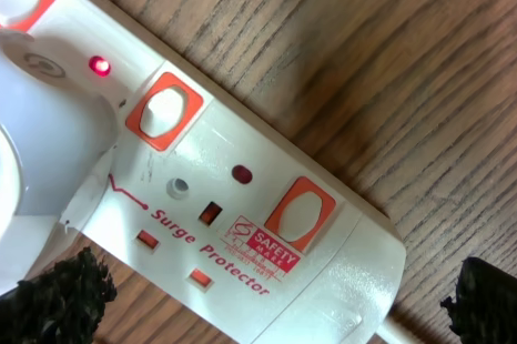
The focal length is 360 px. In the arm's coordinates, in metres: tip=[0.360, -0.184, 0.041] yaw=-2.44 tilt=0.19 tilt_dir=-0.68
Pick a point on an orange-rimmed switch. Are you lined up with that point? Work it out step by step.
Orange-rimmed switch: pixel (301, 214)
Spot straight below the gripper: (286, 232)
Gap right in the image ≈ 0.005 m
Gap up in the image ≈ 0.005 m
Image right, in the arm's axes = (cos(yaw), sin(yaw)) = (cos(-2.44), sin(-2.44)) = (-0.764, -0.645)
Image up, in the arm's axes = (-sin(yaw), cos(yaw)) = (0.645, -0.764)
Move = gap right * image right + gap up * image up = 0.005 * (-0.764, -0.645) + 0.005 * (0.645, -0.764) = (-0.001, -0.007) m
Target = tip + move = (0.360, -0.184) + (-0.001, -0.007) = (0.359, -0.191) m
Distance to move = sqrt((-0.001)^2 + (-0.007)^2) = 0.007 m
Lined up (within 0.02 m)? 0.007 < 0.02, so yes
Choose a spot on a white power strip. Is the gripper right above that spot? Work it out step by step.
White power strip: pixel (224, 215)
Spot straight below the gripper: (286, 232)
Gap right in the image ≈ -0.021 m
Gap up in the image ≈ 0.005 m
Image right, in the arm's axes = (cos(yaw), sin(yaw)) = (cos(-2.44), sin(-2.44)) = (-0.764, -0.645)
Image up, in the arm's axes = (-sin(yaw), cos(yaw)) = (0.645, -0.764)
Move = gap right * image right + gap up * image up = -0.021 * (-0.764, -0.645) + 0.005 * (0.645, -0.764) = (0.019, 0.010) m
Target = tip + move = (0.360, -0.184) + (0.019, 0.010) = (0.379, -0.174) m
Distance to move = sqrt(0.019^2 + 0.010^2) = 0.021 m
Lined up (within 0.02 m)? 0.021 >= 0.02, so no
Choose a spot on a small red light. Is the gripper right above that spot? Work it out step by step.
Small red light: pixel (99, 64)
Spot straight below the gripper: (286, 232)
Gap right in the image ≈ -0.058 m
Gap up in the image ≈ 0.053 m
Image right, in the arm's axes = (cos(yaw), sin(yaw)) = (cos(-2.44), sin(-2.44)) = (-0.764, -0.645)
Image up, in the arm's axes = (-sin(yaw), cos(yaw)) = (0.645, -0.764)
Move = gap right * image right + gap up * image up = -0.058 * (-0.764, -0.645) + 0.053 * (0.645, -0.764) = (0.078, -0.003) m
Target = tip + move = (0.360, -0.184) + (0.078, -0.003) = (0.438, -0.187) m
Distance to move = sqrt(0.078^2 + (-0.003)^2) = 0.078 m
Lined up (within 0.02 m)? 0.078 >= 0.02, so no
